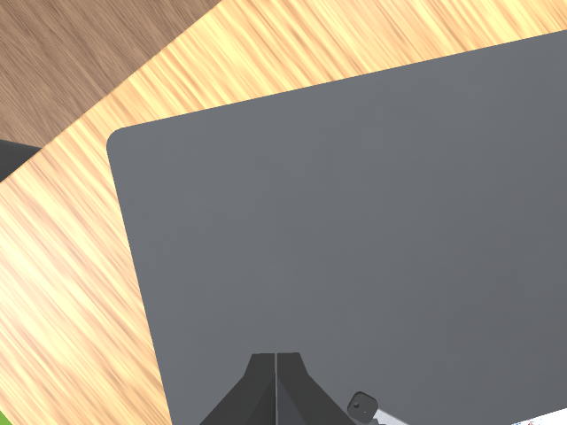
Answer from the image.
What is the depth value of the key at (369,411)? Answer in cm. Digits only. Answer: 24.7
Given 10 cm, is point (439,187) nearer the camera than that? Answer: No.
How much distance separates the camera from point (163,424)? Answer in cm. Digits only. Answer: 25.0
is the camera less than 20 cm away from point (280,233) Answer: No.
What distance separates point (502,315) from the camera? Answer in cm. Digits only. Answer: 24.9
